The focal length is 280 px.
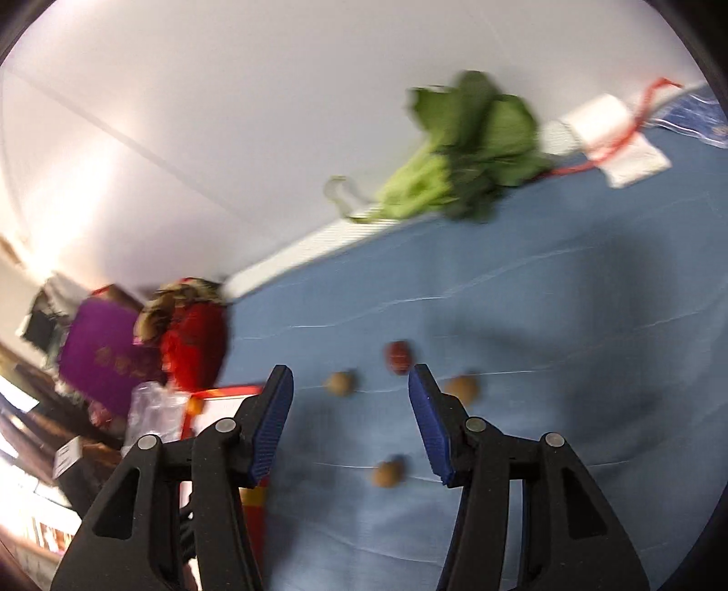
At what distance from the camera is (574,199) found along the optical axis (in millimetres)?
152

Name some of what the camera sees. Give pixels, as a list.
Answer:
- purple box (99, 358)

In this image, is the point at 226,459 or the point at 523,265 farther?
the point at 523,265

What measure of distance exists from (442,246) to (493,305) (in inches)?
3.02

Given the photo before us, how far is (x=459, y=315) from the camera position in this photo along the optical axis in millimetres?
200

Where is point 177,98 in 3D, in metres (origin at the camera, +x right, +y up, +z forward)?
(-0.187, 0.217, 0.203)

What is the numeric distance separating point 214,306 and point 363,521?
437 mm

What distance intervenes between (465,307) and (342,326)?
12.6cm

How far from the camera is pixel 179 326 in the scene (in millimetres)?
409

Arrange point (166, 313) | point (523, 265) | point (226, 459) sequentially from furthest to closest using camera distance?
point (166, 313)
point (523, 265)
point (226, 459)

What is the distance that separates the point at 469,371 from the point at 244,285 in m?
0.408

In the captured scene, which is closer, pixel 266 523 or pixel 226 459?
pixel 226 459

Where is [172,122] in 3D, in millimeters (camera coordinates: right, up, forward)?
(-208, 206, 231)

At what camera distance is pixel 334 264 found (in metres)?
0.331

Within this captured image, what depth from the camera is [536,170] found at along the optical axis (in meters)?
0.163

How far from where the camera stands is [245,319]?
43.0 cm

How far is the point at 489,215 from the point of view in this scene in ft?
0.676

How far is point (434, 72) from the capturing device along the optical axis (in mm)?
173
